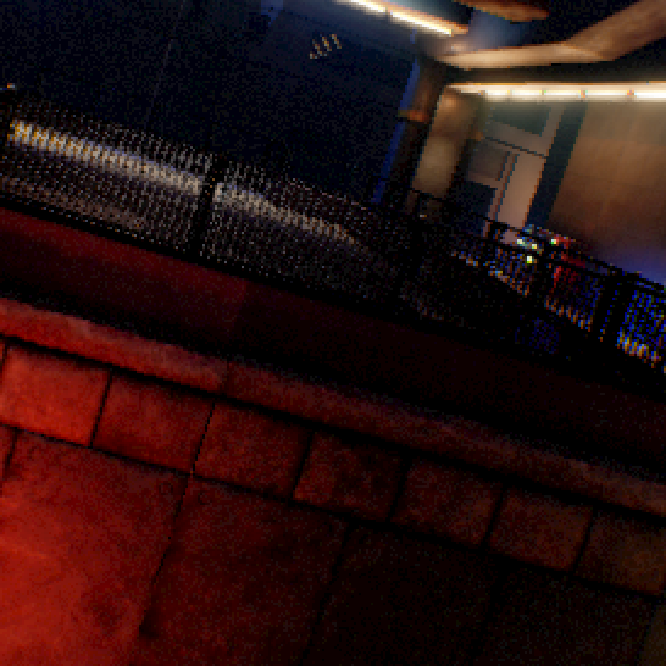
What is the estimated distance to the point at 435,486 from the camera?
10.1 m

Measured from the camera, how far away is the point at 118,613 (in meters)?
9.71

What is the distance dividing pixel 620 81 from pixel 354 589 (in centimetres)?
1465

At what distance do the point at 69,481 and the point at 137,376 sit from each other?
4.80ft

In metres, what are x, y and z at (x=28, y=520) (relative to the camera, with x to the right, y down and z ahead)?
(-3.54, 2.09, 9.10)

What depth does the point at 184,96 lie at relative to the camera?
40509mm

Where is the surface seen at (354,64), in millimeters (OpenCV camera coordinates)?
(1102, -14391, 40323)

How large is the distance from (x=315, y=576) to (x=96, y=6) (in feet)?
113

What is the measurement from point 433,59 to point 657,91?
12.9 meters

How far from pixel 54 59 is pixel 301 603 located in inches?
1350

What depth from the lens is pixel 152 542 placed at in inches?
374

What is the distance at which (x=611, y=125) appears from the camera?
28.8 m

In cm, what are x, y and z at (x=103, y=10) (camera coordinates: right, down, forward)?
(-1171, -1643, 3638)

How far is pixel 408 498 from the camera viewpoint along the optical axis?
10041mm

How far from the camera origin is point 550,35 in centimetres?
2010

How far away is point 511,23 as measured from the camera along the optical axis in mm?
22435

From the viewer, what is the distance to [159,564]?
9651 millimetres

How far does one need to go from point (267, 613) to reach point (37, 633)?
269 centimetres
